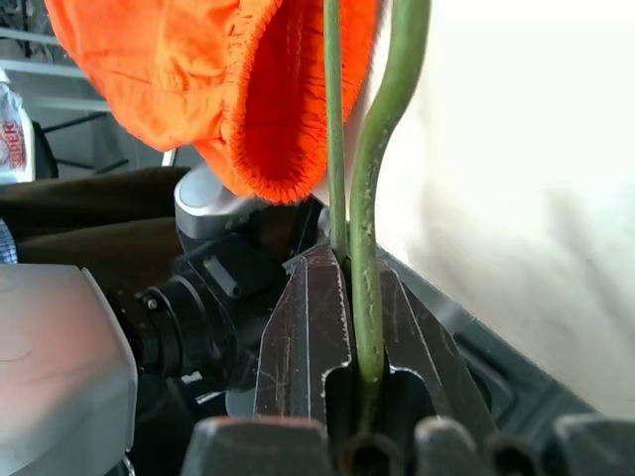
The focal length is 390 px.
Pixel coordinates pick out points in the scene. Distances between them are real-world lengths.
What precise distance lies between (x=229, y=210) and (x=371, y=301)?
0.34 metres

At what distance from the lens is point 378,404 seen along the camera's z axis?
62 millimetres

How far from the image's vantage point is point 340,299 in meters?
0.07

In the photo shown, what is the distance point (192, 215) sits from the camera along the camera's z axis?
0.39 m

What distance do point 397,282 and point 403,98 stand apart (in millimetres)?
33

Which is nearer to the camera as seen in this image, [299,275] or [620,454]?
[620,454]

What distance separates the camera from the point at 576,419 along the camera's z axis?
0.05 metres

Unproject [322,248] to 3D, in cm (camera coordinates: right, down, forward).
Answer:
(0.2, 0.2, 8.3)

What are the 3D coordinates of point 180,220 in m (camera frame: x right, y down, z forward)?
(-0.141, -0.017, 0.415)

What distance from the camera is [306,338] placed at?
0.202ft

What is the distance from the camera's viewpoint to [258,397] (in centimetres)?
5.7

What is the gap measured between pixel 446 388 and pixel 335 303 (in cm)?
2.2

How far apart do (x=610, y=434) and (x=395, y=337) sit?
29 mm

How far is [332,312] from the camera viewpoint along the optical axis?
66 millimetres

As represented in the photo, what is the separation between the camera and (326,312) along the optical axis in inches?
2.58

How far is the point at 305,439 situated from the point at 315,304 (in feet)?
0.08

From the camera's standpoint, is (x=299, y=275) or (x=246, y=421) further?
(x=299, y=275)

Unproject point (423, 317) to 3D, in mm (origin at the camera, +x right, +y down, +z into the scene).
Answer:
(19, 14, 67)

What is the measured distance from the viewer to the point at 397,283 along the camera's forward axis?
0.241ft
